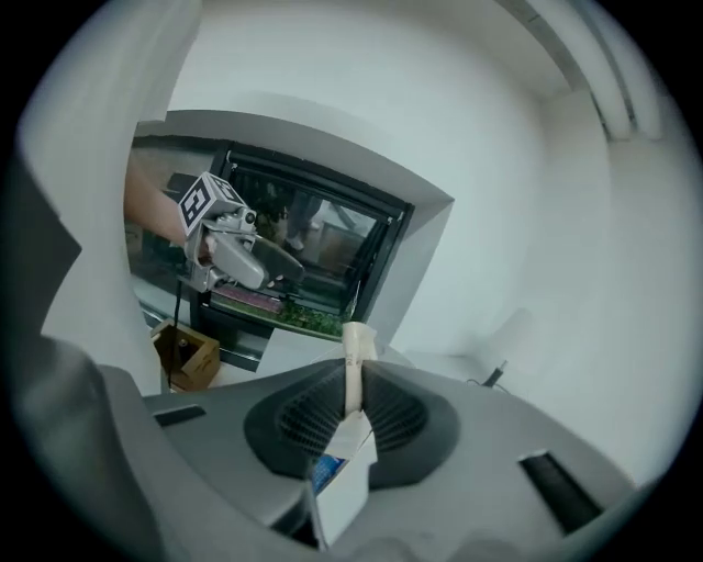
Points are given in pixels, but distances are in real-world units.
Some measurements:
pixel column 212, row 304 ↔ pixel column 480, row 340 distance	1.51m.
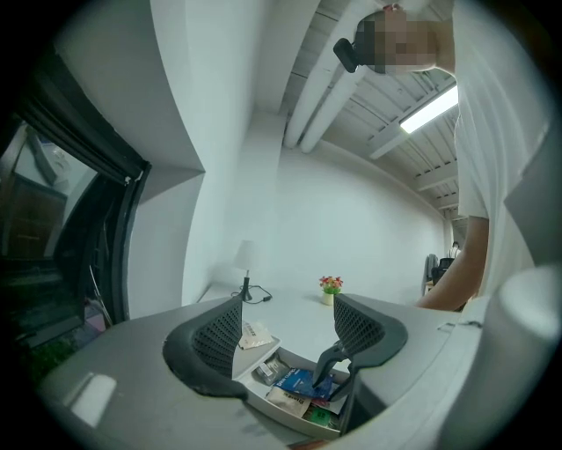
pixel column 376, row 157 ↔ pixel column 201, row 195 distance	2.43m.
